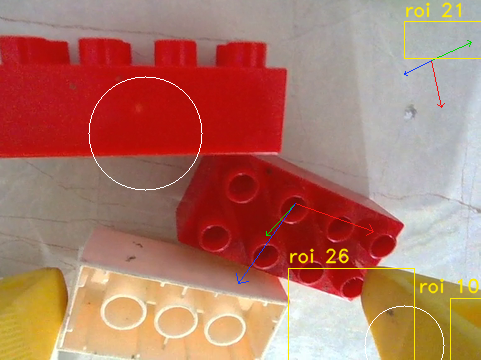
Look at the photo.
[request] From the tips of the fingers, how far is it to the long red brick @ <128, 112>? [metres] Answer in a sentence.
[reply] The gap from the gripper tips to the long red brick @ <128, 112> is around 0.055 m.
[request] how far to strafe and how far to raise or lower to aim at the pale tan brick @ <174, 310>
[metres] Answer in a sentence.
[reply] The alignment correction needed for the pale tan brick @ <174, 310> in the tool frame is 0.012 m left and 0.014 m down.
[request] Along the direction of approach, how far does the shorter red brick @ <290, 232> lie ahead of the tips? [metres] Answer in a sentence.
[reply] The axial distance from the jaws to the shorter red brick @ <290, 232> is 0.010 m.
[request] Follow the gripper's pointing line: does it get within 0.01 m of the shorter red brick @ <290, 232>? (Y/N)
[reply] N
